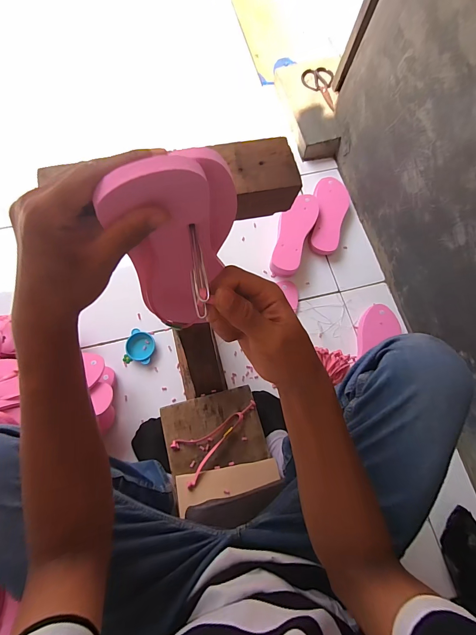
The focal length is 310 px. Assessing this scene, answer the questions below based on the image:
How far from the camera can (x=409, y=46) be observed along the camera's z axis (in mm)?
621

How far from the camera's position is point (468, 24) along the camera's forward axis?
1.664 feet

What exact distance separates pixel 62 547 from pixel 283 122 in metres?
1.172

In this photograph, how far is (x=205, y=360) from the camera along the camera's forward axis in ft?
2.021

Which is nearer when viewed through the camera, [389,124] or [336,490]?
[336,490]

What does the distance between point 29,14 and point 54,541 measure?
2495 millimetres

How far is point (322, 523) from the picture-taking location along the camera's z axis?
33.1 cm

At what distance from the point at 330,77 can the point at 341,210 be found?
45.6 centimetres

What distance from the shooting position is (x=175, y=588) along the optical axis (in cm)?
40.2

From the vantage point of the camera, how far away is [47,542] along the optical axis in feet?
0.893

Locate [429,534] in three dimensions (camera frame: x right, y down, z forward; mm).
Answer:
(397, 451, 697)

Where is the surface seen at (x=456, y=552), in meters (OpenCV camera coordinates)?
(0.431, 0.462, 0.666)

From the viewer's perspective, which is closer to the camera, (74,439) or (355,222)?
(74,439)

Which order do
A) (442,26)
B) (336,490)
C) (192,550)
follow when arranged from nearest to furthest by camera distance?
(336,490) < (192,550) < (442,26)

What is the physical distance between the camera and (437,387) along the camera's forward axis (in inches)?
14.15

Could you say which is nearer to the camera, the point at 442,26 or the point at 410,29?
the point at 442,26

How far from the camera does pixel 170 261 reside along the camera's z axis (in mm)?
252

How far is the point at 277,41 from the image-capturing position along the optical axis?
1.244m

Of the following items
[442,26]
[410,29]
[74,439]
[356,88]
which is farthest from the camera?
[356,88]

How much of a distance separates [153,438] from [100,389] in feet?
0.525

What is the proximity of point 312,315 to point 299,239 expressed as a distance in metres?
0.204

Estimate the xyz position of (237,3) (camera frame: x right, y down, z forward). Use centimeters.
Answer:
(-0.5, -150.3, 137.9)

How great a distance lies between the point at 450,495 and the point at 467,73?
0.834 m
